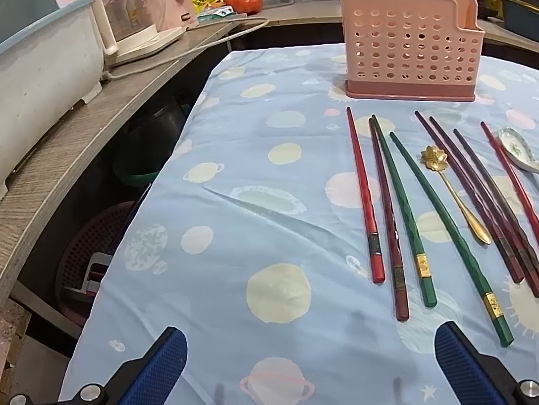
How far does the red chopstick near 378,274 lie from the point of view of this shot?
204 mm
